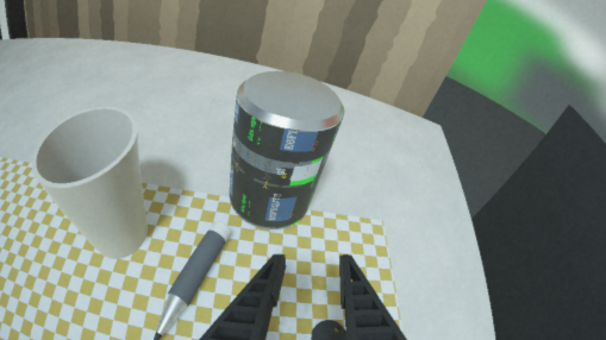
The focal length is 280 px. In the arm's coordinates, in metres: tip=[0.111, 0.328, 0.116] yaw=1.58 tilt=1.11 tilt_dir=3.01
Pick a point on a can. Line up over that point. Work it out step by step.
Can: at (280, 146)
Going straight down, the gripper lands at: (293, 298)
Error right in the picture ≈ -0.030 m
Error up in the picture ≈ 0.055 m
Picture right, in the arm's axes = (cos(yaw), sin(yaw)) = (cos(1.58), sin(1.58)) = (-0.009, 1.000)
Picture up, in the arm's axes = (-sin(yaw), cos(yaw)) = (-1.000, -0.009)
Move = error right · picture right + error up · picture up = -0.030 · (-0.009, 1.000) + 0.055 · (-1.000, -0.009) = (-0.055, -0.030) m
Goal = tip + move = (0.111, 0.328) + (-0.055, -0.030) = (0.056, 0.298) m
Distance to move = √((-0.055)² + (-0.030)²) = 0.063 m
Lined up before the move (within 0.02 m)? 0.063 ≥ 0.02, so no
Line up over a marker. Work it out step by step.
Marker: at (192, 276)
Going straight down, the gripper lands at: (293, 298)
Error right in the picture ≈ -0.073 m
Error up in the picture ≈ -0.003 m
Picture right, in the arm's axes = (cos(yaw), sin(yaw)) = (cos(1.58), sin(1.58)) = (-0.009, 1.000)
Picture up, in the arm's axes = (-sin(yaw), cos(yaw)) = (-1.000, -0.009)
Move = error right · picture right + error up · picture up = -0.073 · (-0.009, 1.000) + (-0.003) · (-1.000, -0.009) = (0.004, -0.073) m
Goal = tip + move = (0.111, 0.328) + (0.004, -0.073) = (0.115, 0.255) m
Distance to move = √(0.004² + (-0.073)²) = 0.073 m
Lined up before the move (within 0.02 m)? 0.073 ≥ 0.02, so no
